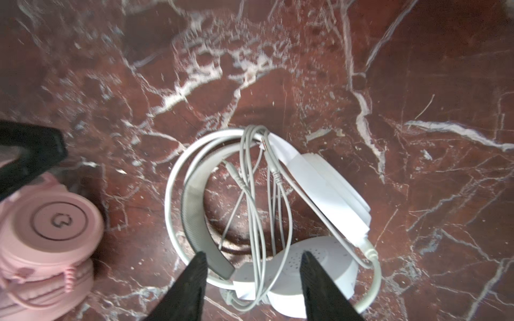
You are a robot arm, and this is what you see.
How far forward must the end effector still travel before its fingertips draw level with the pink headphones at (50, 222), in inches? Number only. 4.0
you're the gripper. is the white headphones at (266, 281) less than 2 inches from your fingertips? No.
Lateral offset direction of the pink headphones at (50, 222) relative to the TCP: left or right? left
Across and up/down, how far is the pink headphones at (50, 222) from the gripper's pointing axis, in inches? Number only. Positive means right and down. [-9.4, 3.0]
